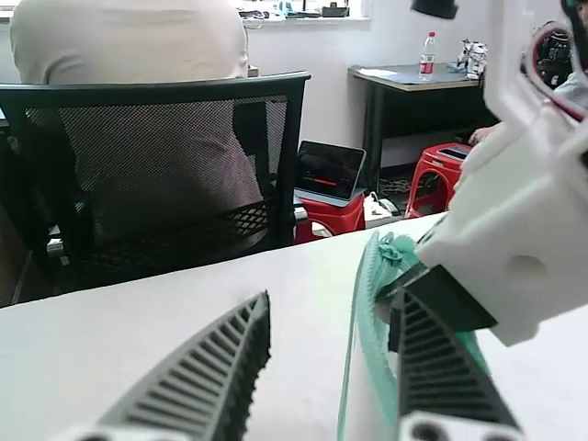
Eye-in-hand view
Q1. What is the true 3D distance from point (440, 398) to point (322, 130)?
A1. That's roughly 257.2 centimeters.

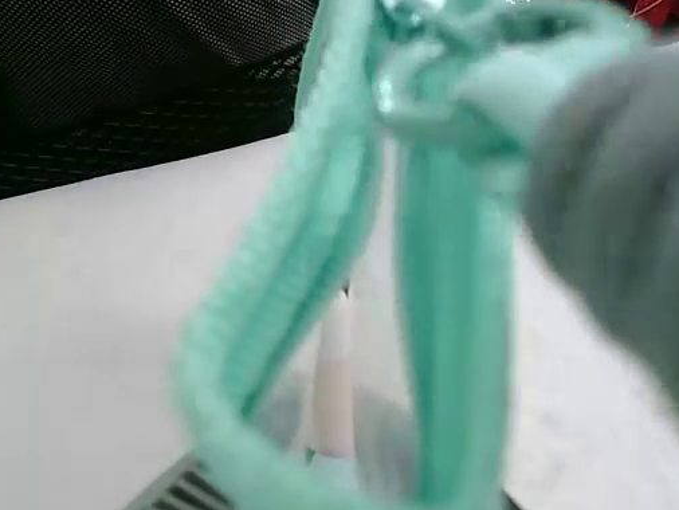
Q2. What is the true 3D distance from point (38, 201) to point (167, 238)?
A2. That's roughly 7.3 centimeters.

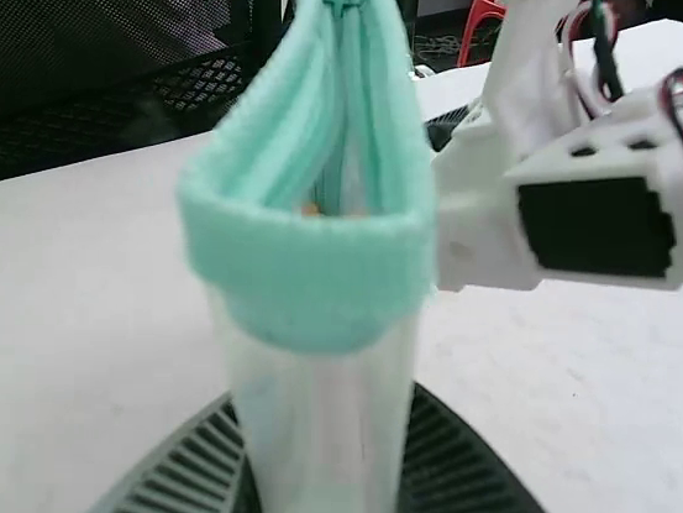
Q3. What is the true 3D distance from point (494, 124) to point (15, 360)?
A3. That's roughly 28.8 centimeters.

